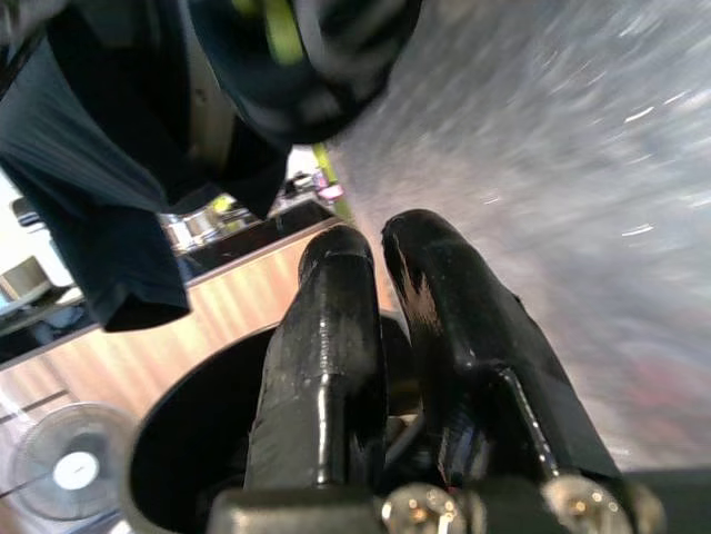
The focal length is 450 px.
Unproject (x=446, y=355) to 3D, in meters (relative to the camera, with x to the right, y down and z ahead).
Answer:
(0.013, 0.013, 0.062)

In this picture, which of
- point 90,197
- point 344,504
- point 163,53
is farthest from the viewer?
point 90,197

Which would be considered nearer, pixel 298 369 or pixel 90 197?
pixel 298 369

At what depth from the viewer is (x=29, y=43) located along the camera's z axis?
325mm

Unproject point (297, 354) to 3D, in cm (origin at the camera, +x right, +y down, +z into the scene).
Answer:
(-0.8, 1.3, 6.1)

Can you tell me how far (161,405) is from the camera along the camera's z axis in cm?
46.0

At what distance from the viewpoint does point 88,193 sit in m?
0.531

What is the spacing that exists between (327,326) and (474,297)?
2.2 centimetres

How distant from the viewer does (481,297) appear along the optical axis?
65mm

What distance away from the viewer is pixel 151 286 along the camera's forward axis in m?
0.596

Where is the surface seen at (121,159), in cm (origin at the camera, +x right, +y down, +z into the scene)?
(-21.2, -9.2, 40.6)

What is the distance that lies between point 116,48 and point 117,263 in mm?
316

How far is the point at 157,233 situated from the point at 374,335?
2.025ft

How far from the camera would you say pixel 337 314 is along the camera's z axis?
63 millimetres

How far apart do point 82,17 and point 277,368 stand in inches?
13.21

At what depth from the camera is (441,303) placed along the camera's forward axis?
6.5cm

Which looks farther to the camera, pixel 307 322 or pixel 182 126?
pixel 182 126

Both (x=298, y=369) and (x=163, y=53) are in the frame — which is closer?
(x=298, y=369)

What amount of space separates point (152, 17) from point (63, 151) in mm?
185

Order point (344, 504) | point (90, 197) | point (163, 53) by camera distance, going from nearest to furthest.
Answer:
point (344, 504) → point (163, 53) → point (90, 197)

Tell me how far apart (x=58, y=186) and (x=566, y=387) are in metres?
0.606

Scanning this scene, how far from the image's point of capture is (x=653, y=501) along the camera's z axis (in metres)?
0.054

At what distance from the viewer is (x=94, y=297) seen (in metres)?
0.564
